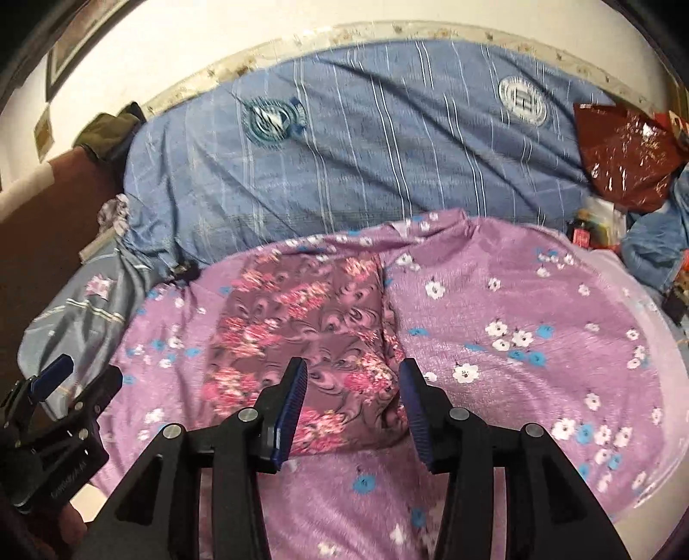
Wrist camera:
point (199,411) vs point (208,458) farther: point (199,411)
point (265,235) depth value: 520 millimeters
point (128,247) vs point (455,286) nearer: point (455,286)
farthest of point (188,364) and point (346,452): point (188,364)
